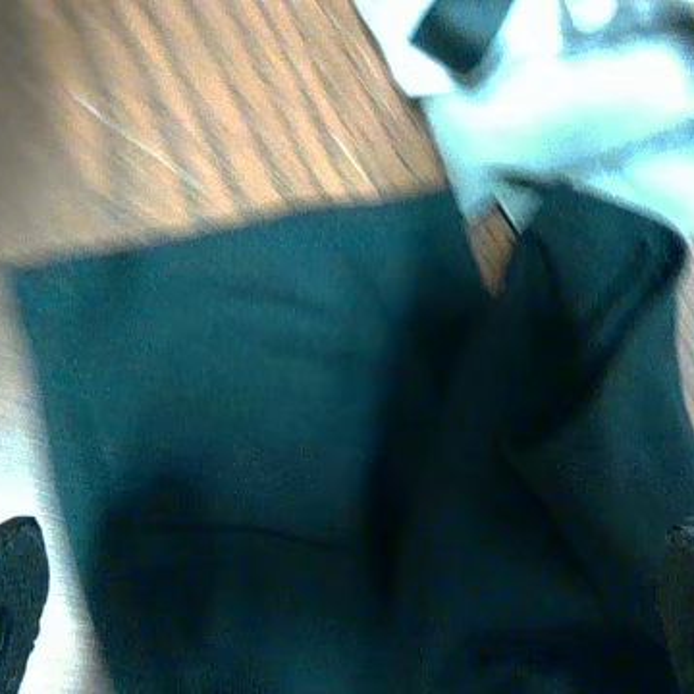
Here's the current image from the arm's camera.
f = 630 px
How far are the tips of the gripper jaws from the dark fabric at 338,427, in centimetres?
7.3

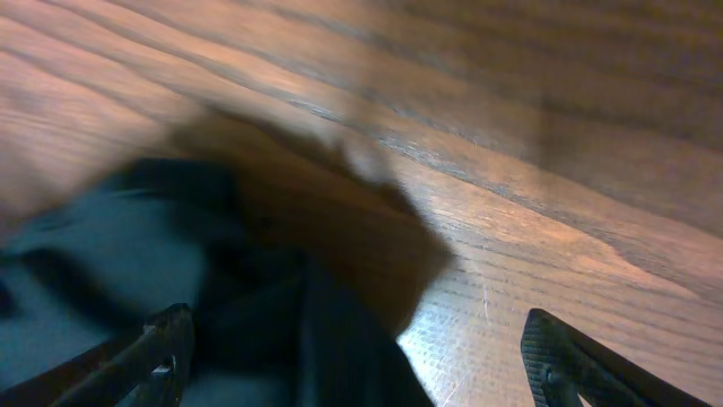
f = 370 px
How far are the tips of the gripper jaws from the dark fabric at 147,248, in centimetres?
7.9

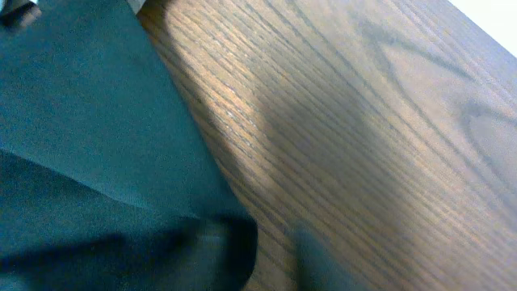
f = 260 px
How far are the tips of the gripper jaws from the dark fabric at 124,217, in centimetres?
5.9

